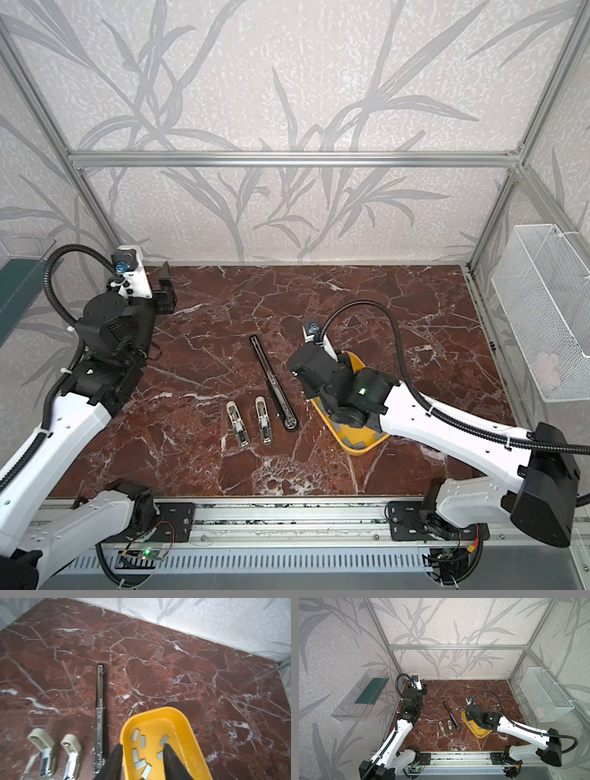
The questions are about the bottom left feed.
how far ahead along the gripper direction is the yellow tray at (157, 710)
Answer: roughly 141 millimeters
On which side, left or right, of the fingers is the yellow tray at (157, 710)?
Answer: right
